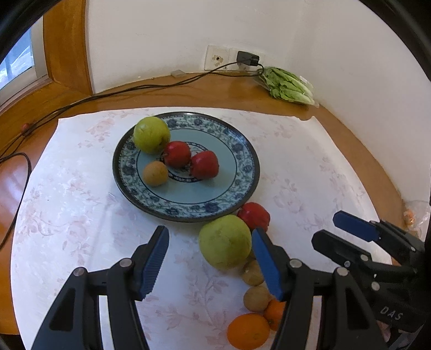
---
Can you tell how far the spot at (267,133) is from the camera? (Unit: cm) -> 29.1 cm.
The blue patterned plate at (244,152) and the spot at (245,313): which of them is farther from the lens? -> The blue patterned plate at (244,152).
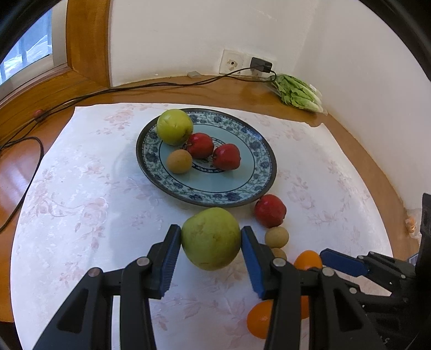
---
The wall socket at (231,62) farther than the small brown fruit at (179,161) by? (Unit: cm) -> 29.3 cm.
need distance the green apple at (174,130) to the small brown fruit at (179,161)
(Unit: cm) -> 4.0 cm.
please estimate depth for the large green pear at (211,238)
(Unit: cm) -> 10.0 cm.
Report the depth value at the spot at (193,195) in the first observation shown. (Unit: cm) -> 17.8 cm.
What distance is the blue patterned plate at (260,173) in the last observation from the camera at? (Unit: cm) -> 20.7 cm.
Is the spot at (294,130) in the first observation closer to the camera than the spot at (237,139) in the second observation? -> No.
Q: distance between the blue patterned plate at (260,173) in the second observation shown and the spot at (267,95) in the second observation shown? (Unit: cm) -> 36.2 cm.
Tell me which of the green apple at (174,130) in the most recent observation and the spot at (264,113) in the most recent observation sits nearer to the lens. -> The green apple at (174,130) in the most recent observation.
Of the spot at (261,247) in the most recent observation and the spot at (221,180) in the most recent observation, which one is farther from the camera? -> The spot at (221,180) in the most recent observation.
